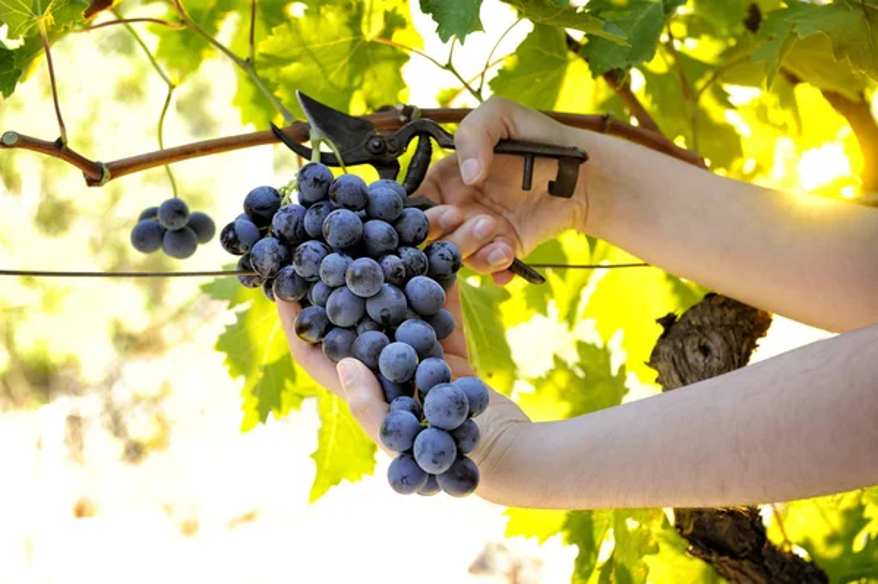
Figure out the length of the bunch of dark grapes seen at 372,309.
I'd guess 197 mm.
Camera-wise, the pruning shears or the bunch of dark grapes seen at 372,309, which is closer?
The nearer one is the bunch of dark grapes.
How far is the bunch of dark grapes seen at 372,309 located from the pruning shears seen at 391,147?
It's about 182 mm.
